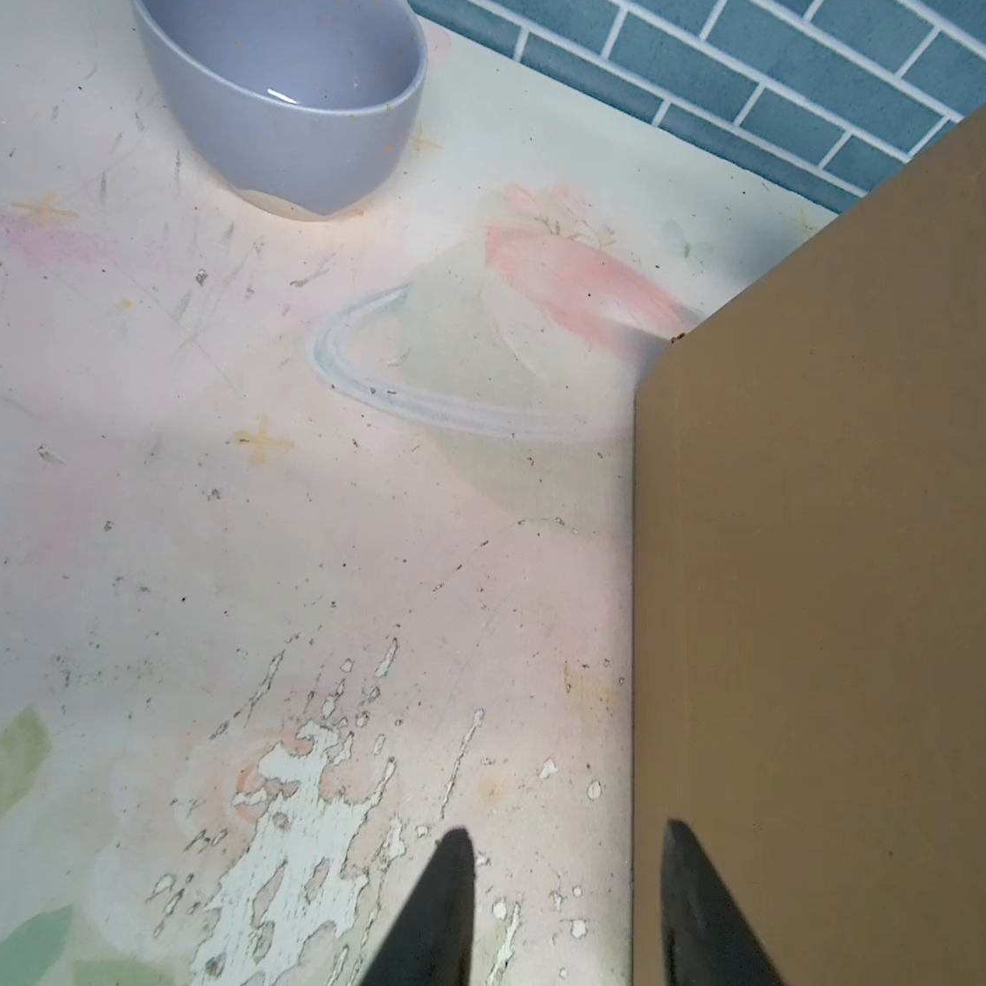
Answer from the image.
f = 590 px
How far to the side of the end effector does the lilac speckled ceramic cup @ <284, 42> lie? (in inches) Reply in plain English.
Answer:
The side offset from the fingertips to the lilac speckled ceramic cup @ <284, 42> works out to 6.0in to the left.
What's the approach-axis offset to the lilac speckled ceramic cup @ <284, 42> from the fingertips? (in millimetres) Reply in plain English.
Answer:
Moving straight along its axis, the tool tip reaches the level of the lilac speckled ceramic cup @ <284, 42> after 329mm.
